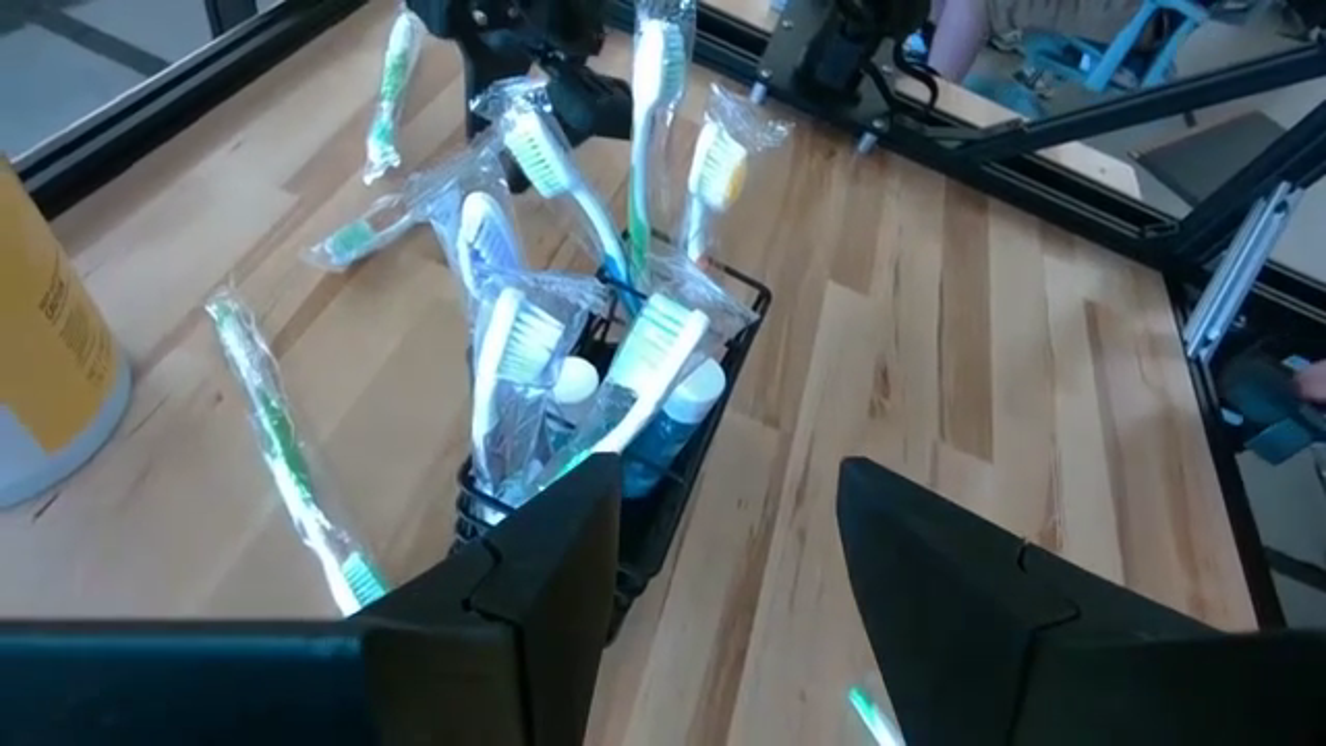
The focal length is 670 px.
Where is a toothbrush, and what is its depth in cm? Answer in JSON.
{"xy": [715, 183], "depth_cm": 22.6}
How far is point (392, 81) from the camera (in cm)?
46.8
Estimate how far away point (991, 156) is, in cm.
60.1
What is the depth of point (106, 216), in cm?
35.0
